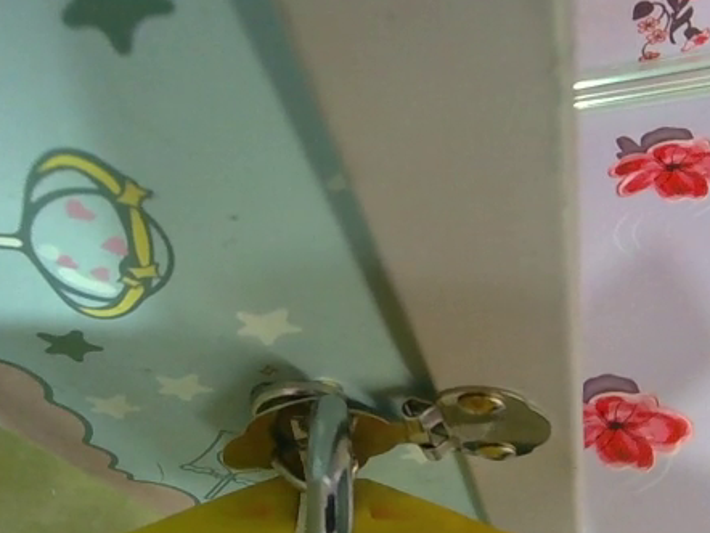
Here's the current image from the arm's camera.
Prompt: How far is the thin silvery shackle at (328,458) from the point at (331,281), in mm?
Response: Approximately 20 millimeters.

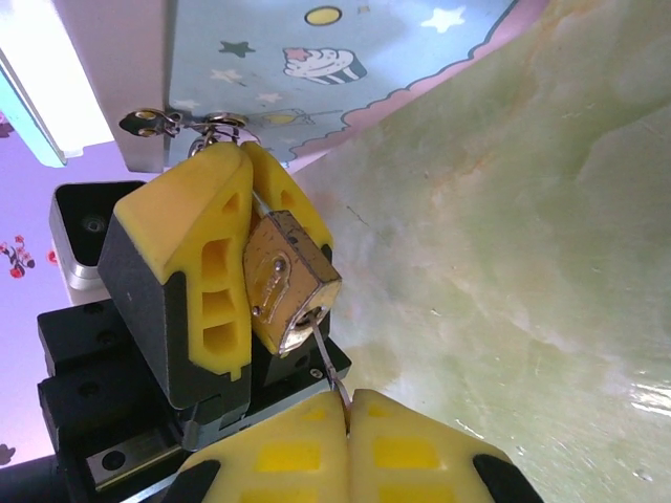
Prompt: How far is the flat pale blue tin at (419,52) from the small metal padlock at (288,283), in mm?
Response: Approximately 72 millimeters.

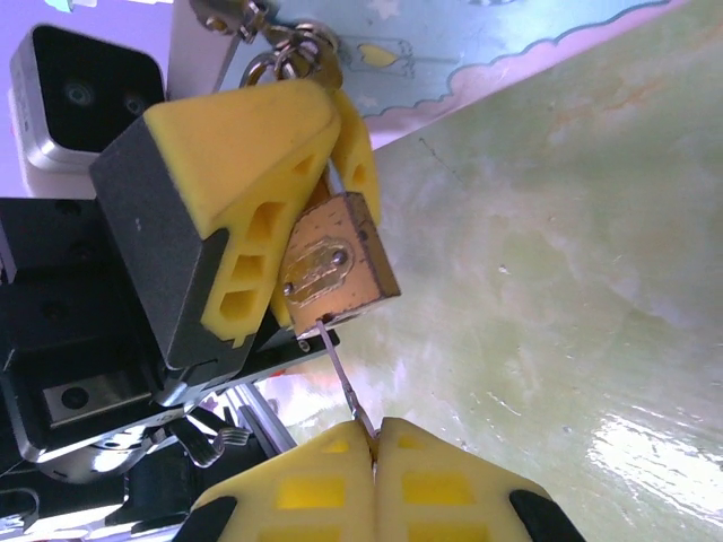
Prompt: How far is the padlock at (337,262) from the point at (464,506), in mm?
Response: Approximately 54 millimeters.

